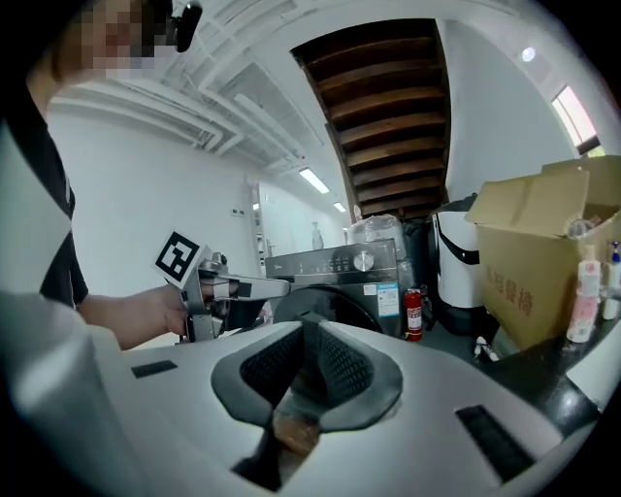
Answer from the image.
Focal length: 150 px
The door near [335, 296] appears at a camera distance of 19.7 inches.
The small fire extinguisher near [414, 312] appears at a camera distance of 36.9 inches.
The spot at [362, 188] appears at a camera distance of 72.1 inches.
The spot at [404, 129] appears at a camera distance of 42.0 inches.
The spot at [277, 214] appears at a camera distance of 92.2 inches.
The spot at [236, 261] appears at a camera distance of 63.1 inches.
